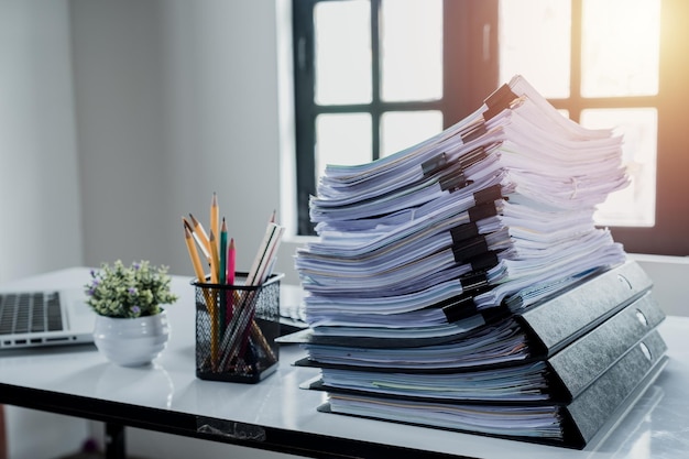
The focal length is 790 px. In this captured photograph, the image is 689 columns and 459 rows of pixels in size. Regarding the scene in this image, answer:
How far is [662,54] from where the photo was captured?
1958 millimetres

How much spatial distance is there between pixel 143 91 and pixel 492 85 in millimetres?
1195

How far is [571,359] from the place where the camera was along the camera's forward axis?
0.76m

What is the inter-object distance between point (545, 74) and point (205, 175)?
112cm

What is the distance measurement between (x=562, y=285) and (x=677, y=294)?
114 centimetres

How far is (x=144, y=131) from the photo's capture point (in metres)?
2.69

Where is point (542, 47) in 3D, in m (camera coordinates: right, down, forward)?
(0.54, -0.50, 2.17)

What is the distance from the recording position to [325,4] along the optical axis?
8.18 ft

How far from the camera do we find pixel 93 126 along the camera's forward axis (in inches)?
109

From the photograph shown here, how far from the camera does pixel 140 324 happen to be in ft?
3.40

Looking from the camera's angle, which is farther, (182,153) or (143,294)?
(182,153)

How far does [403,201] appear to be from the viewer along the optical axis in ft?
2.56

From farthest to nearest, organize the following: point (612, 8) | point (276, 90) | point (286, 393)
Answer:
point (276, 90) > point (612, 8) > point (286, 393)

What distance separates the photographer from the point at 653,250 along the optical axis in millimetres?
2023

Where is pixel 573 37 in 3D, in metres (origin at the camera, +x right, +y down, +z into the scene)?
(0.60, -0.50, 2.08)

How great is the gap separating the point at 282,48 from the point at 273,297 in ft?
5.26

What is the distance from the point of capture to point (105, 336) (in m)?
1.03

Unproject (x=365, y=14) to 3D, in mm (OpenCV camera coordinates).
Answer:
(66, -659, 2436)

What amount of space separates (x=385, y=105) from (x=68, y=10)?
1.20m

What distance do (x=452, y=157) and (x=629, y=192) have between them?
151 cm

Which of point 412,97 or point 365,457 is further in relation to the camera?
point 412,97

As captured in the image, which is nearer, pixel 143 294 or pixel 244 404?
pixel 244 404

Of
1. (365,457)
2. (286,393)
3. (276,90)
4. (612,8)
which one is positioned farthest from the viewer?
(276,90)
